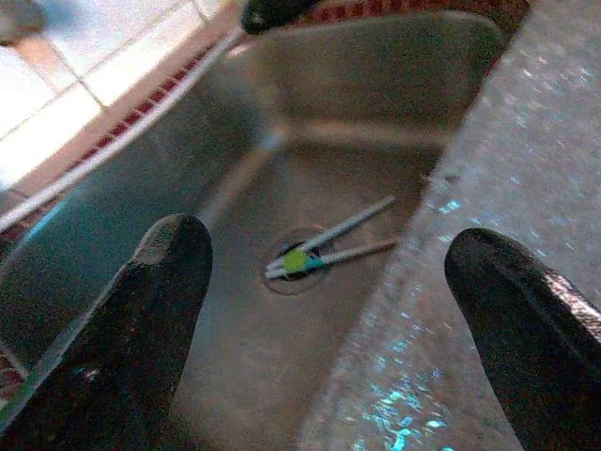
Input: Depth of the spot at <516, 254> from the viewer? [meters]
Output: The depth is 0.080 meters.
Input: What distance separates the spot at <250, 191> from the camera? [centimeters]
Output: Somewhere near 49.0 centimeters.
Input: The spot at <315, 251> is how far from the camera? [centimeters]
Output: 40.0 centimeters, roughly.
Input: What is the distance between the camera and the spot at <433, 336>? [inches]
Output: Somewhere near 4.5 inches.
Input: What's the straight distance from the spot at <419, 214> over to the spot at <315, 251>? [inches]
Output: Around 10.3 inches, point to point.
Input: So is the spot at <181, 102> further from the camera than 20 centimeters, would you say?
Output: Yes.
